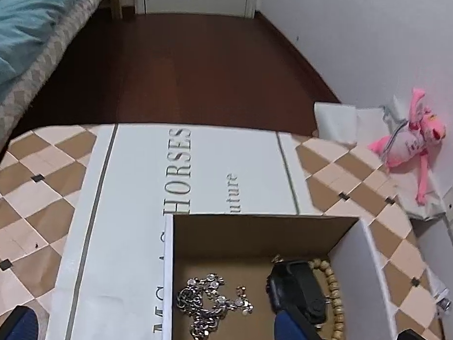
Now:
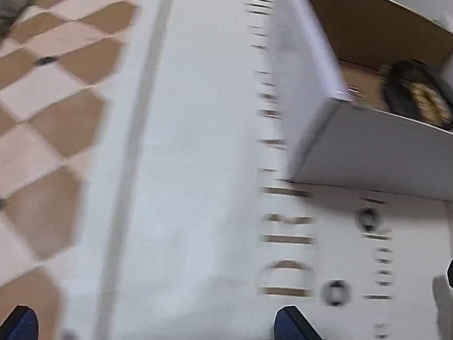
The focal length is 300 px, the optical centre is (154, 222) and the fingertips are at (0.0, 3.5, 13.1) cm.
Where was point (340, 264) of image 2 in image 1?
out of view
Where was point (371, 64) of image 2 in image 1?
[265, 255]
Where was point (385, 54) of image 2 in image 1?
[277, 247]
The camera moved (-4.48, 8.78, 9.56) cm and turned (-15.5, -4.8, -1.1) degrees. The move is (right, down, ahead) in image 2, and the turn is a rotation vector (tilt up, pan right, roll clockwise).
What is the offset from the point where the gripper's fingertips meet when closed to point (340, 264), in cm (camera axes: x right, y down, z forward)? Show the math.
In image 1: out of view, so can't triangulate
Depth by eye ≈ 13.4 cm
Right of the camera ≈ 9.8 cm
Down from the camera ≈ 2.2 cm
From the fingertips = (right, down, depth) - fingertips = (9.8, 2.2, 13.4) - (0.0, 3.5, 13.1) = (9.8, -1.3, 0.3) cm
Is that point where the fingertips would close? no
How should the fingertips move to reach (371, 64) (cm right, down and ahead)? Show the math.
In image 1: (265, 255)
Lens distortion: too large to triangulate
Depth by eye ≈ 16.7 cm
Right of the camera ≈ 17.4 cm
Down from the camera ≈ -12.7 cm
From the fingertips = (right, down, depth) - fingertips = (17.4, -12.7, 16.7) - (0.0, 3.5, 13.1) = (17.4, -16.2, 3.6) cm
Is that point where the fingertips would close? no
